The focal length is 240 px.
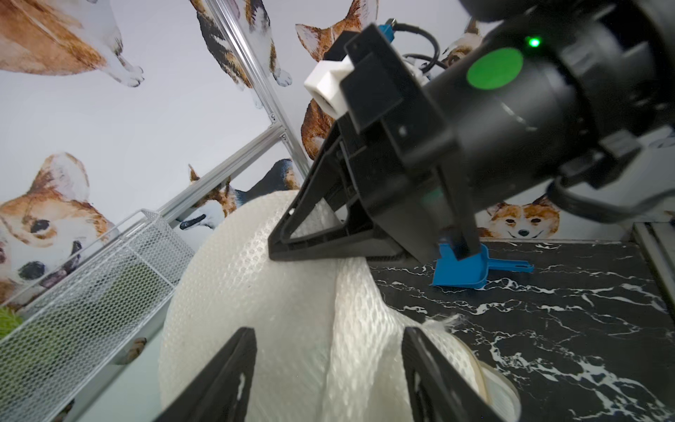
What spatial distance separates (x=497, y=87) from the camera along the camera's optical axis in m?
0.093

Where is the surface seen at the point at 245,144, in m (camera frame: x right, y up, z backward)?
(-0.233, 0.161, -0.651)

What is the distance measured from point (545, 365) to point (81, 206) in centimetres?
79.7

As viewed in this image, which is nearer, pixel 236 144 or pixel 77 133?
pixel 77 133

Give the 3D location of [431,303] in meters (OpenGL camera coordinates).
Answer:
(0.228, -0.204, -0.527)

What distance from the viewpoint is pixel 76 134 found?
15.84 inches

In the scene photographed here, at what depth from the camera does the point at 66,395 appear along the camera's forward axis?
287 mm

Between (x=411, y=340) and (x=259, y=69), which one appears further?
(x=259, y=69)

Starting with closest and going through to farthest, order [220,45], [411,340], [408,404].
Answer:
[411,340] < [408,404] < [220,45]

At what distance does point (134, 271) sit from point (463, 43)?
0.656m

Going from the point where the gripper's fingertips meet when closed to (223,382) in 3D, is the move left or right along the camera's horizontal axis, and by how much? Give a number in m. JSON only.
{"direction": "left", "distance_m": 0.031}

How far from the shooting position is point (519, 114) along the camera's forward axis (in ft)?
0.295

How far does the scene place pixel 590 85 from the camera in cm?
8.2

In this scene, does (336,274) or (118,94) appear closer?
(336,274)

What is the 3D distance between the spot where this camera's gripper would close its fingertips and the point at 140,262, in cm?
38.9

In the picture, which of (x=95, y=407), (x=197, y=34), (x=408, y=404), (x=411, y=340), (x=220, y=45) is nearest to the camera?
(x=411, y=340)

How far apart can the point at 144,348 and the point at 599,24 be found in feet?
2.165

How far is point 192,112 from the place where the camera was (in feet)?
1.816

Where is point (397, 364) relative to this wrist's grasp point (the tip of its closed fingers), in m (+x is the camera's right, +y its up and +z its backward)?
(0.035, -0.027, -0.028)

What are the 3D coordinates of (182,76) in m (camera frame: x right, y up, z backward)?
(-0.339, 0.280, -0.542)

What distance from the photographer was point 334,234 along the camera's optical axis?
0.432 feet

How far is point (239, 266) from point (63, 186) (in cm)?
44.7

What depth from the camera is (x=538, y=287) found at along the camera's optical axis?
1.503ft

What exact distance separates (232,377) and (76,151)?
21.09 inches

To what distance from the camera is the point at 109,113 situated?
438mm

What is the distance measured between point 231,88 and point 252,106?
0.066 metres

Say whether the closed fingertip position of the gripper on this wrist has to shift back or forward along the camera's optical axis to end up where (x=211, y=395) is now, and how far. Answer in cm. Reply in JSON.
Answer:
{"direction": "back", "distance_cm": 3.2}
